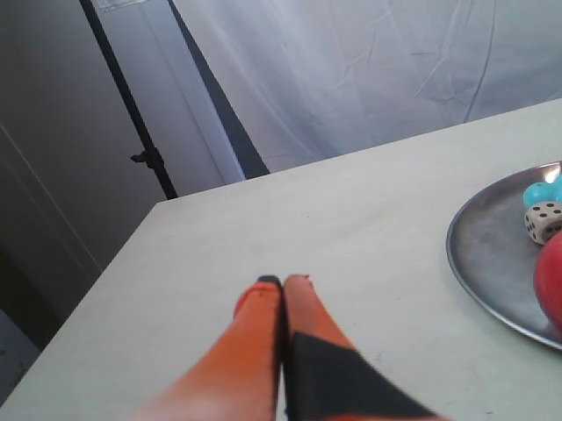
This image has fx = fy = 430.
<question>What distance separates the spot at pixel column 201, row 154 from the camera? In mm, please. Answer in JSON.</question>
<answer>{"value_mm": 1027}</answer>
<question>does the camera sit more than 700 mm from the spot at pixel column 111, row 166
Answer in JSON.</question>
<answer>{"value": true}</answer>
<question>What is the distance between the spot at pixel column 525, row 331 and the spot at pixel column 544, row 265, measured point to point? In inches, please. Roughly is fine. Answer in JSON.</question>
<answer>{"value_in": 2}</answer>
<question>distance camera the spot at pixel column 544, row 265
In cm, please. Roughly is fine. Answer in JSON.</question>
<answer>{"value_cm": 29}</answer>
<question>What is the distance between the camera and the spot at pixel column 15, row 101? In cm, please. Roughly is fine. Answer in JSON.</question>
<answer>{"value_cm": 105}</answer>
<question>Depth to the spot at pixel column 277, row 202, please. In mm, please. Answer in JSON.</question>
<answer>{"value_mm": 632}</answer>
